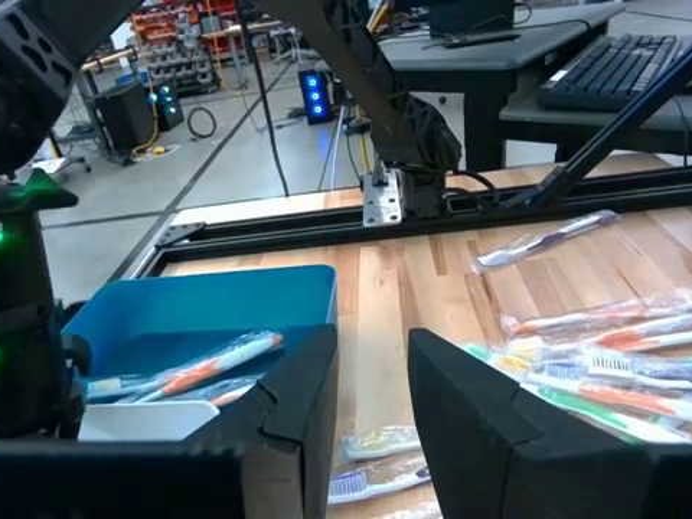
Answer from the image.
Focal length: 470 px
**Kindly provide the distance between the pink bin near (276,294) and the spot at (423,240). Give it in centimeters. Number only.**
22.3

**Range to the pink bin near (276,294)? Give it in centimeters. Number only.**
46.4

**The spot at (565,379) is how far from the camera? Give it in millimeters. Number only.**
355

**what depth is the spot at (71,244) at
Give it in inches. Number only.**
110.0

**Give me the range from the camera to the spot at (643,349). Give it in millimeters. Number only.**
385

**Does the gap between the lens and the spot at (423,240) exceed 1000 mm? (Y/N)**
N.

